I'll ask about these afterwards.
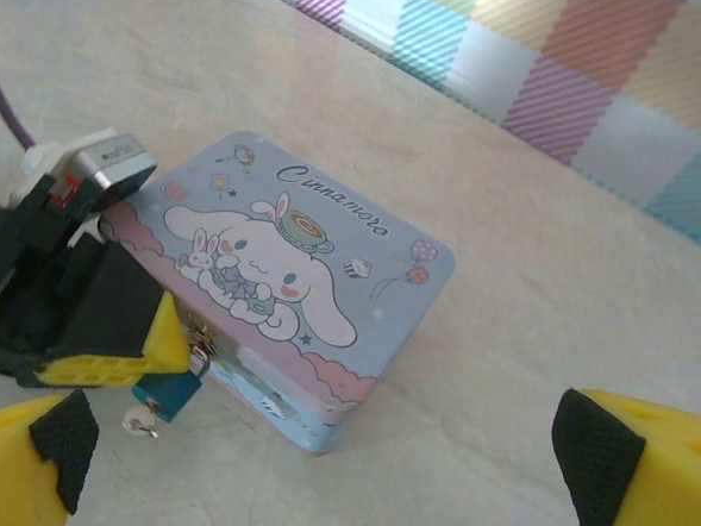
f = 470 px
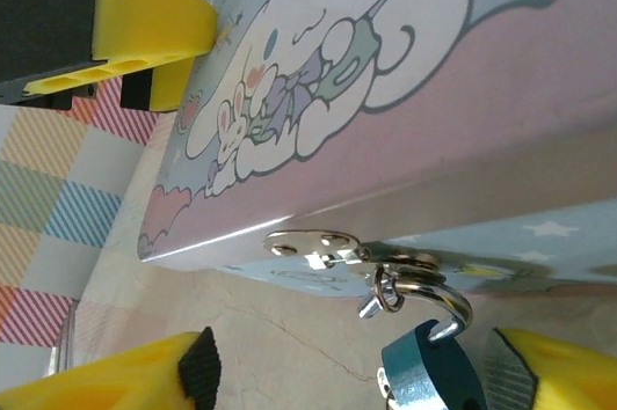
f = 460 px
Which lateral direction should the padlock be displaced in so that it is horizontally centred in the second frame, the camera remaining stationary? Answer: Left
